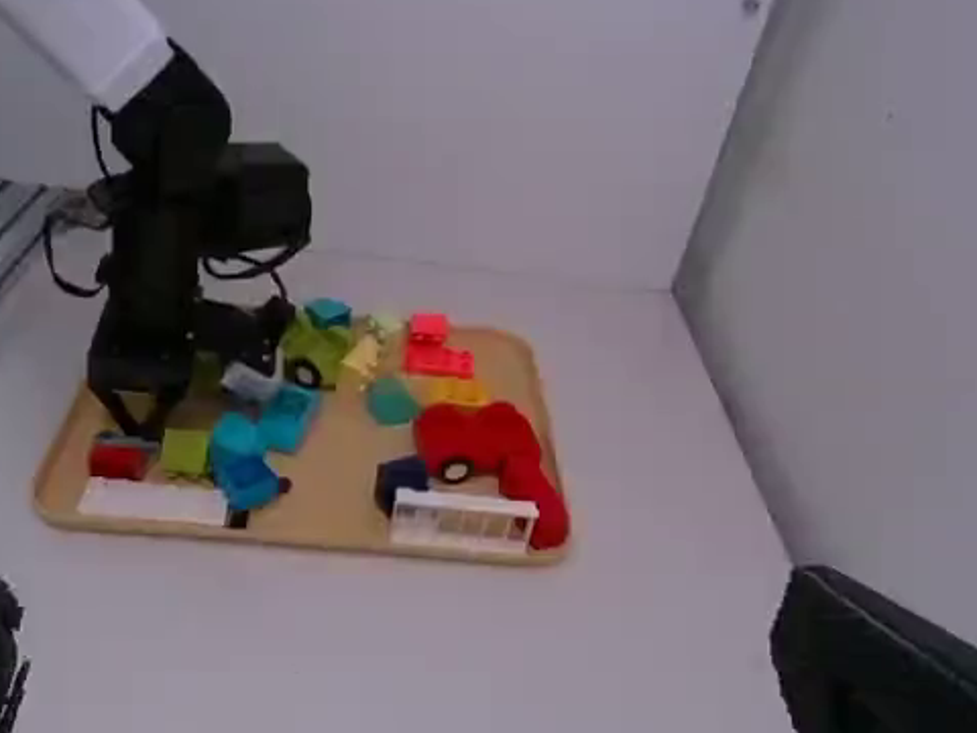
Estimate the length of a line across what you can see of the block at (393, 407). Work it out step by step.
Real span ≈ 4.5 cm
Edge pixels: (375, 380), (405, 425)
Apparent span = sqrt((405 - 375)^2 + (425 - 380)^2) = 54 px
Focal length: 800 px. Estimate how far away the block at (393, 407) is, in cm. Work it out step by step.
Depth = focal length * real span / apparent span = 800 * 4.5 / 54 = 66.7 cm
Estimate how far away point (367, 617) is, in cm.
50.5
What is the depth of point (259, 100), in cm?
77.9
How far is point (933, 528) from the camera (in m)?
0.480
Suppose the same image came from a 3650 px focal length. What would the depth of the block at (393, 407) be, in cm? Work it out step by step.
Depth = focal length * real span / apparent span = 3650 * 4.5 / 54 = 304.2 cm
